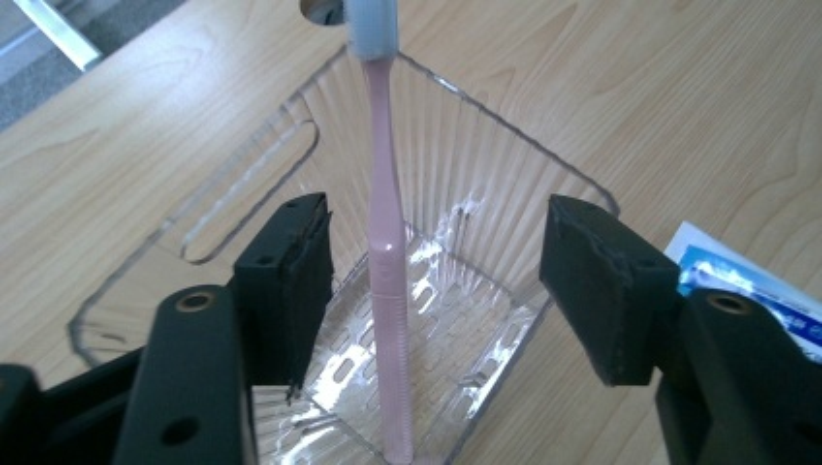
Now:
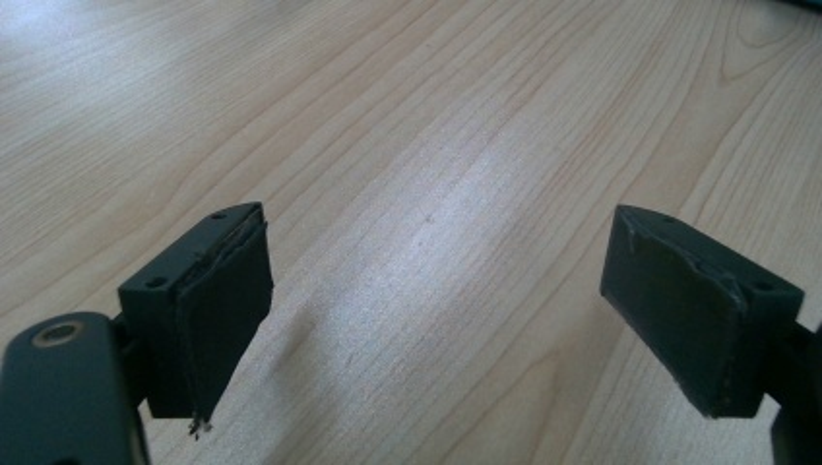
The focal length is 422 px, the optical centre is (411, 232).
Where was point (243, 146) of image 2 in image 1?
out of view
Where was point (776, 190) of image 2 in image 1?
out of view
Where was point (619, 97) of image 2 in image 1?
out of view
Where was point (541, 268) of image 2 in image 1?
out of view
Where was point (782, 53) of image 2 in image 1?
out of view
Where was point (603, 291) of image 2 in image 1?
on the gripper
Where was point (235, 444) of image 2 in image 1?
out of view
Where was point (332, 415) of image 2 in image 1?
out of view
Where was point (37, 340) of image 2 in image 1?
on the gripper
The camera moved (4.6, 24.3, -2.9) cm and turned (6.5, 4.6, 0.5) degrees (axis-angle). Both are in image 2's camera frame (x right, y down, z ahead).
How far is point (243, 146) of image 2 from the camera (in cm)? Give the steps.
Match in image 1: out of view, so can't triangulate
Depth ≈ 15.0 cm
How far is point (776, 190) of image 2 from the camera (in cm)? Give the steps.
Match in image 1: out of view, so can't triangulate
Depth ≈ 14.6 cm
